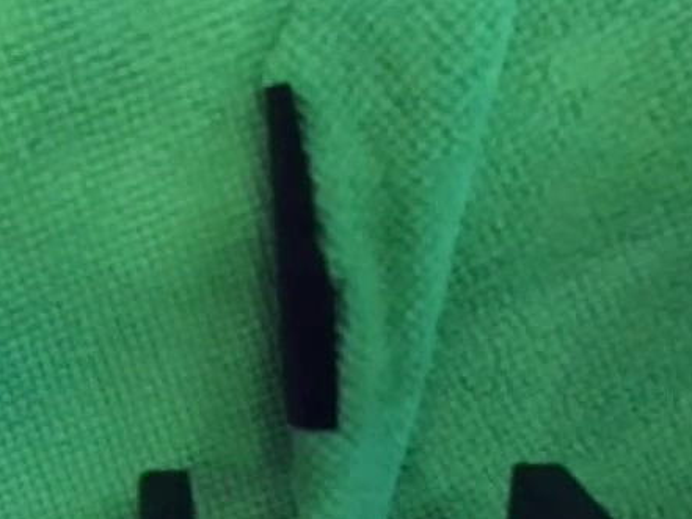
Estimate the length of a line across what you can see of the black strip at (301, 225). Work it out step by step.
Actual size ≈ 5.1 cm
Edge pixels: (293, 95), (315, 430)
Size in pixels = √((315 - 293)² + (430 - 95)²) = 336 px
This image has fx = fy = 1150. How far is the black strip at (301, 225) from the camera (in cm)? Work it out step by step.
Depth = focal length · actual size / size in pixels = 1150 · 5.1 / 336 = 17.5 cm
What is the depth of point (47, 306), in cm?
17.9
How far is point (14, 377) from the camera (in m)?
0.181
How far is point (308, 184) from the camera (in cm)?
17.2
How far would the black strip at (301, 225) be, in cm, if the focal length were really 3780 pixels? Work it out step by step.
Depth = focal length · actual size / size in pixels = 3780 · 5.1 / 336 = 57.4 cm
